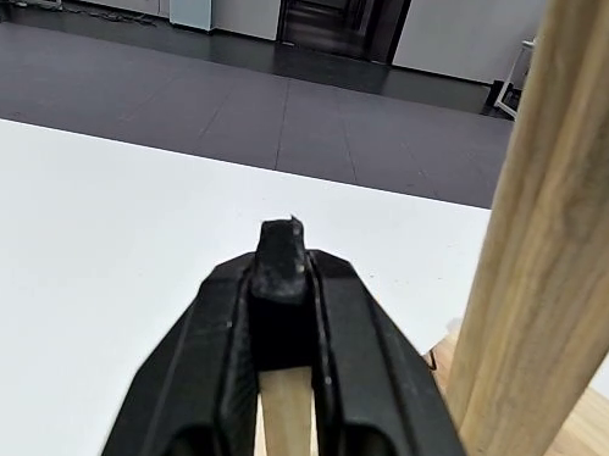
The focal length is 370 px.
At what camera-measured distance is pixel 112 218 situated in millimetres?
322

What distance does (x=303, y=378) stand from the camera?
77 millimetres

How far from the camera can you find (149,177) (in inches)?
15.19

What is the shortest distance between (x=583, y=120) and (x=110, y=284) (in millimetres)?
273

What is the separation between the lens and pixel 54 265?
26.6cm

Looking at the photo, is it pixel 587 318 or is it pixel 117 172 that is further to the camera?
pixel 117 172

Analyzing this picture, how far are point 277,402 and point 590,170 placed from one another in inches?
3.20

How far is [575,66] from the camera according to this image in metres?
0.070

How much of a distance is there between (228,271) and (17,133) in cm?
45.2

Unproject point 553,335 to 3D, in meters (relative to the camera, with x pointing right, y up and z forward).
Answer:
(0.066, -0.029, 0.096)

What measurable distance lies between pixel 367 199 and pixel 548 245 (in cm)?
34.6

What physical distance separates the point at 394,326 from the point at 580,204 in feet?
0.165

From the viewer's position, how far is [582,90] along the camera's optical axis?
0.071 meters

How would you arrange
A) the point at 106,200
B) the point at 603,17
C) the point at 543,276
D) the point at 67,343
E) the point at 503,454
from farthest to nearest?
the point at 106,200, the point at 67,343, the point at 503,454, the point at 543,276, the point at 603,17

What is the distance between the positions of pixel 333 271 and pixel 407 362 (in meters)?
0.025

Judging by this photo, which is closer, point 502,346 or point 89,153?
point 502,346

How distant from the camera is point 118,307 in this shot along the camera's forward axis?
24.3 cm

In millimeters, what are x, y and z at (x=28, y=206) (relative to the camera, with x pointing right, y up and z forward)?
(-233, 17, 316)

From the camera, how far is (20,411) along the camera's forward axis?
17.7 centimetres

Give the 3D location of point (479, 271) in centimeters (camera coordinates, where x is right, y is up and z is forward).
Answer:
(5.1, -1.3, 10.7)

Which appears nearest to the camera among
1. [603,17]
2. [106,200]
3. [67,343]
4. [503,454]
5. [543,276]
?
[603,17]

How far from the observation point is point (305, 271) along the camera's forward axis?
3.10 inches

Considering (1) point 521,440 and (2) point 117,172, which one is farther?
(2) point 117,172
